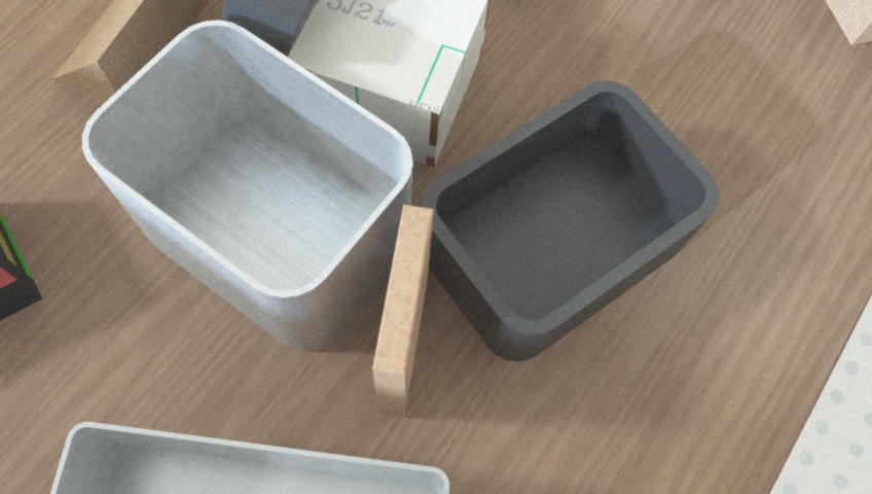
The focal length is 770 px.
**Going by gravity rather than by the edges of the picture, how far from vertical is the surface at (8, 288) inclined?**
0 degrees.

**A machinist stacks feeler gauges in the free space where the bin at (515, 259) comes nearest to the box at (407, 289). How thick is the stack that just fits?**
0.006 m.

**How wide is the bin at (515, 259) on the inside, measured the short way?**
0.070 m.

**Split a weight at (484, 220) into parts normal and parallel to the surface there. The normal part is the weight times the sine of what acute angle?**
90 degrees.

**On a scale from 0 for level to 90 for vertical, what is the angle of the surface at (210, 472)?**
0 degrees.

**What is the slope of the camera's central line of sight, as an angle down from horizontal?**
68 degrees.

